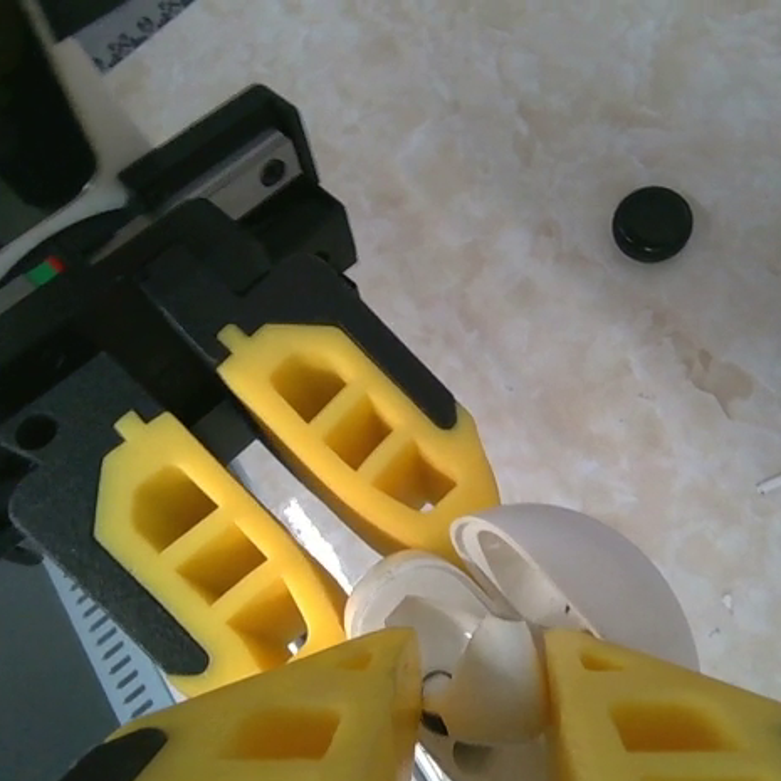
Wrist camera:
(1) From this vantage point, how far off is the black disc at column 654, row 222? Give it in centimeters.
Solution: 41 centimeters
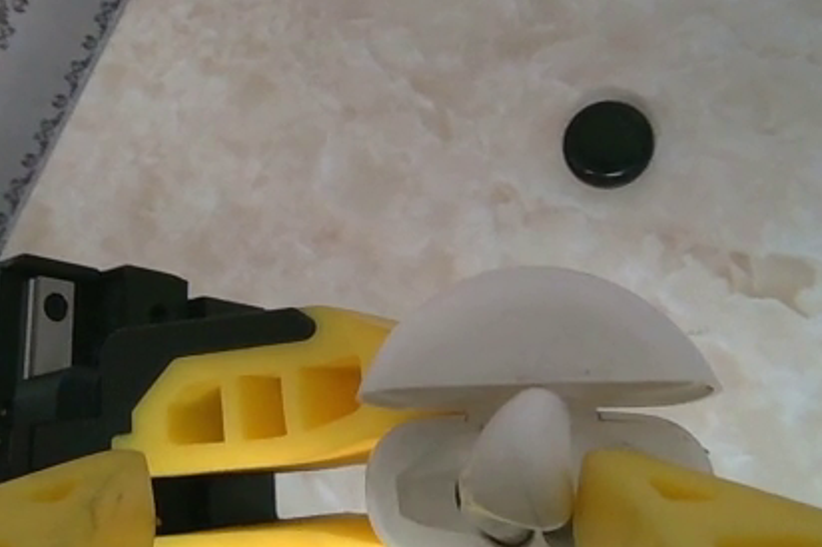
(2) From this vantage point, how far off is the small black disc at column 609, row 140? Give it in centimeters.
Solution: 43 centimeters
